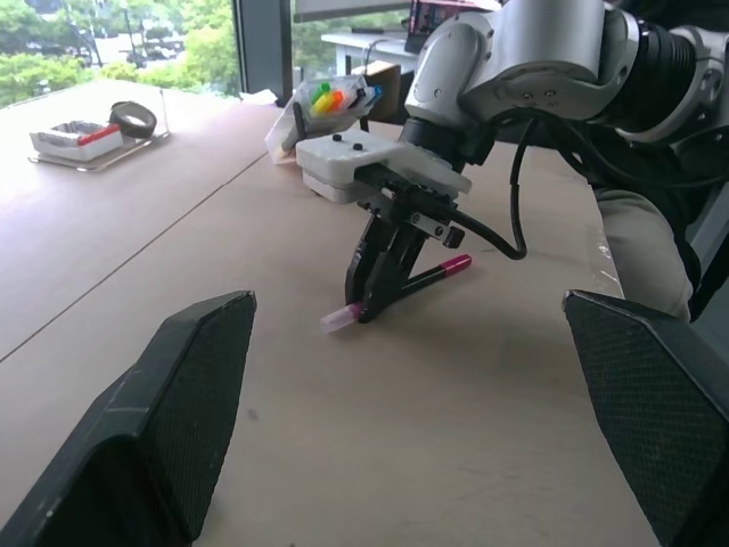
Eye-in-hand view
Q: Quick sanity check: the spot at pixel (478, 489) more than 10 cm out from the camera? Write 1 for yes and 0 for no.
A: 1
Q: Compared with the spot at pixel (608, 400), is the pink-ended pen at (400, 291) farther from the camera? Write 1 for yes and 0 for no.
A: 1
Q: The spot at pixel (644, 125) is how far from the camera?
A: 27.1 cm
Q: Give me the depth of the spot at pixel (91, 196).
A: 44.8 cm
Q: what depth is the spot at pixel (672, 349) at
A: 6.8 cm
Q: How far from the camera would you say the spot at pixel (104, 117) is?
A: 64.7 cm
